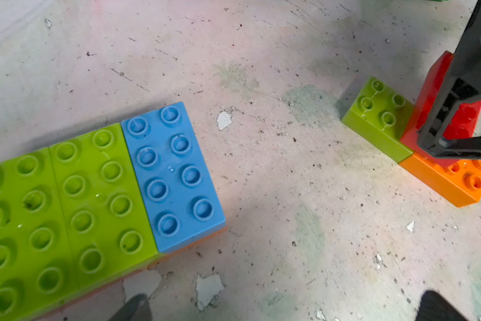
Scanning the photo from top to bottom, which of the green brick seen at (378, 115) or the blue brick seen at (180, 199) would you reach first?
the green brick
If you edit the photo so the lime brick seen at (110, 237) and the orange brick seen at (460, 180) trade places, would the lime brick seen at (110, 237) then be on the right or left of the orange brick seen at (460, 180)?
right
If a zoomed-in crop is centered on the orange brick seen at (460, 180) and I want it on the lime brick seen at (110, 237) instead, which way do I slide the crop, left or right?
left
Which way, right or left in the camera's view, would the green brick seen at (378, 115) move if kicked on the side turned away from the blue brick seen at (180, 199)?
left
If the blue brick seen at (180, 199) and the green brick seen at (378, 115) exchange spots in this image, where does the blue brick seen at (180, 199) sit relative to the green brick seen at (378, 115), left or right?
right
